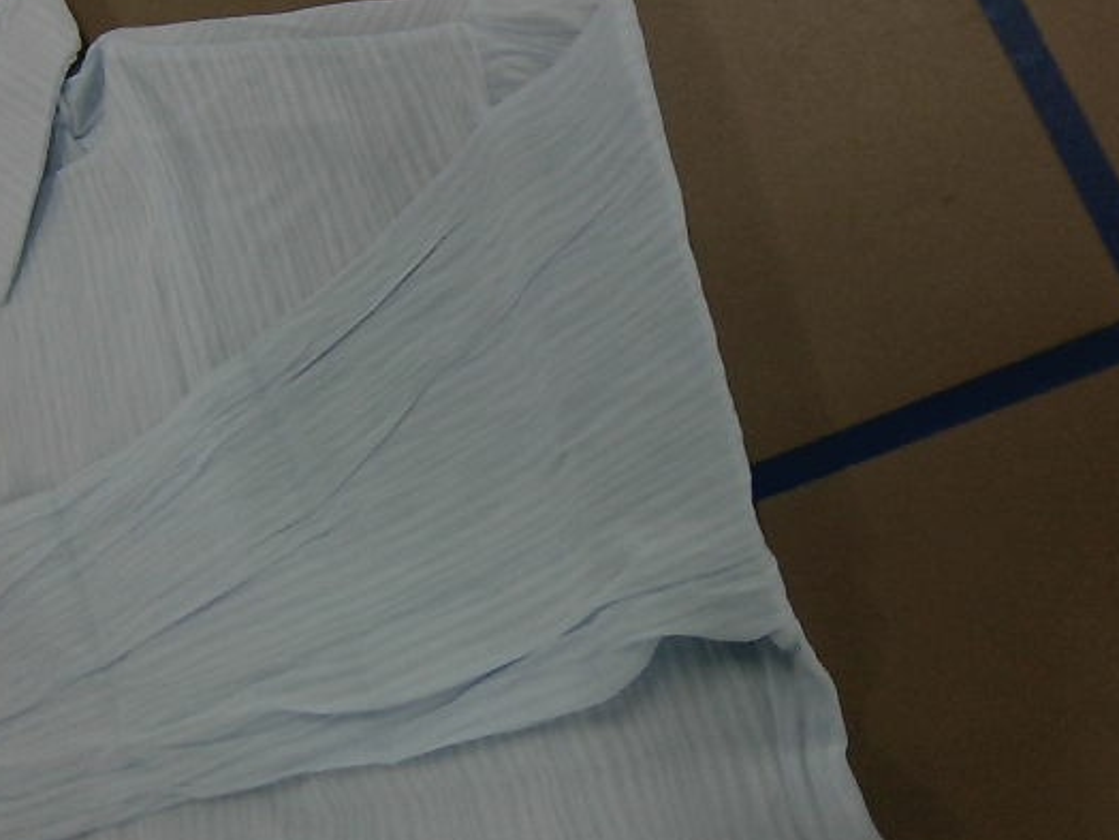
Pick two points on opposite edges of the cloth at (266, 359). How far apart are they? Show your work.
True span ≈ 26.0 cm
Opposite edges: (212, 23), (333, 767)
Span in pixels = √((333 - 212)² + (767 - 23)²) = 754 px
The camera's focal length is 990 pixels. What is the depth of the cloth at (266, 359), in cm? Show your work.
Depth = focal length · true span / span in pixels = 990 · 26.0 / 754 = 34.1 cm
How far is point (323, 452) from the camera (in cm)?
31.9
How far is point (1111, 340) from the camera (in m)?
0.252
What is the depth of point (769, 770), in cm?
26.2
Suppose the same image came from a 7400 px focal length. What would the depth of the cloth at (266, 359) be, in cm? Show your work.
Depth = focal length · true span / span in pixels = 7400 · 26.0 / 754 = 255.2 cm
